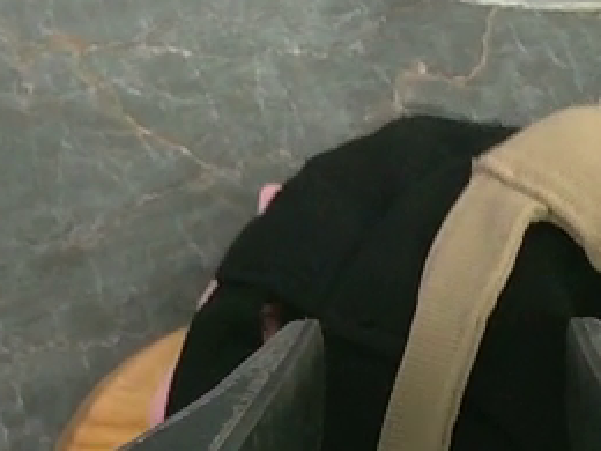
- camera to the surface at (297, 84) distance pls
- approximately 425 mm
- In this photo, does the surface at (58, 230) lie less than 230 mm from the point the shot was taken from? (Y/N)
- N
- If I drew a straight line from the surface at (169, 77) to the surface at (553, 241), how long would it be?
- approximately 267 mm
- Need to know if the surface at (338, 264) is further from the camera than the surface at (169, 77). (Y/N)
- N
- Guess how far the surface at (102, 331) is from the lens.
- approximately 353 mm
